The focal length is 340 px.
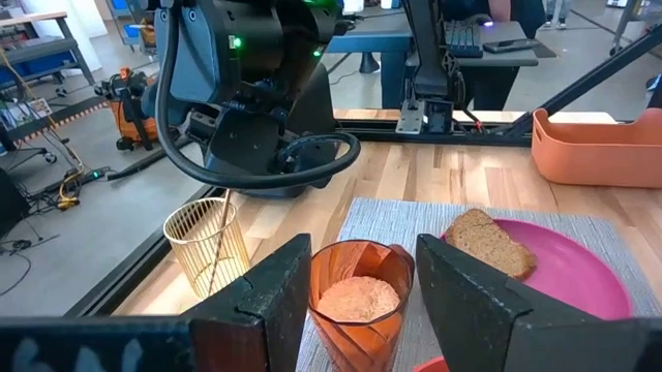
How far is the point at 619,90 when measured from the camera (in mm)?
2765

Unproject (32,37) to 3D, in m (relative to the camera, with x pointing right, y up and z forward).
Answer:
(-3.184, 1.602, 3.511)

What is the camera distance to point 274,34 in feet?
0.743

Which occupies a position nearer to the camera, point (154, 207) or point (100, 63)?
point (154, 207)

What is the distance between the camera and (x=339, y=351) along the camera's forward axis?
10.46 inches

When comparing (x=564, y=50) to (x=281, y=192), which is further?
(x=564, y=50)

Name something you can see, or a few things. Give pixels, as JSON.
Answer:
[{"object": "glass", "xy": [357, 300]}]

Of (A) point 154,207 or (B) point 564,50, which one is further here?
(B) point 564,50

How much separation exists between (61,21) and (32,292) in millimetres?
3471

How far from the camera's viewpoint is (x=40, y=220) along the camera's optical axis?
2050 mm

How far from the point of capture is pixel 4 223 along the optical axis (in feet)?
6.412

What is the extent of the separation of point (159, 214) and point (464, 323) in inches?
86.60

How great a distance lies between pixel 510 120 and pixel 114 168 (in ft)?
8.903

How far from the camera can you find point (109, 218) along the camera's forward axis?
2009mm

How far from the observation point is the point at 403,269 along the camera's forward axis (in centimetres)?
27.9

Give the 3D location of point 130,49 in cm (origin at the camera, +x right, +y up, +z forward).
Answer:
(-282.5, 195.0, 461.5)

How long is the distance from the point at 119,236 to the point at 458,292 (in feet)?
7.143

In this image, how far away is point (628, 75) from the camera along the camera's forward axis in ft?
9.854
